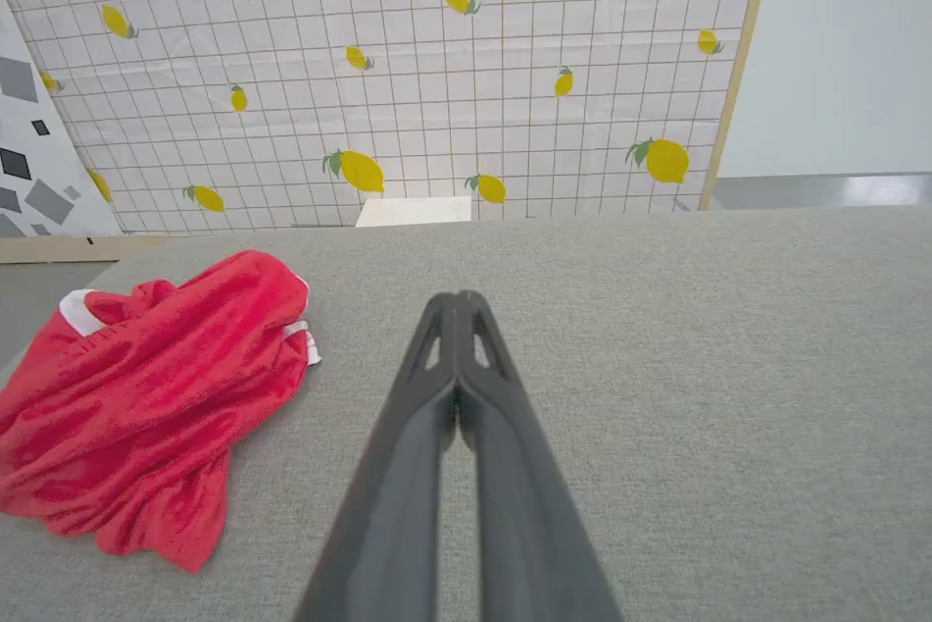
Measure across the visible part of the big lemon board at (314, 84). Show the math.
True size: about 123.2 cm
Endpoints: (44, 88), (732, 79)
Size in pixels = sqrt((732 - 44)^2 + (88 - 79)^2) = 688 px
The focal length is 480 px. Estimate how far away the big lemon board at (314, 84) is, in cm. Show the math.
Depth = focal length * true size / size in pixels = 480 * 123.2 / 688 = 86.0 cm
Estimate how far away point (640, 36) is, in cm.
76.9
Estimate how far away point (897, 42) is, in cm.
90.3
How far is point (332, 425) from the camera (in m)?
0.263
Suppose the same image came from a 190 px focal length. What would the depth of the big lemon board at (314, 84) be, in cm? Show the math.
Depth = focal length * true size / size in pixels = 190 * 123.2 / 688 = 34.0 cm
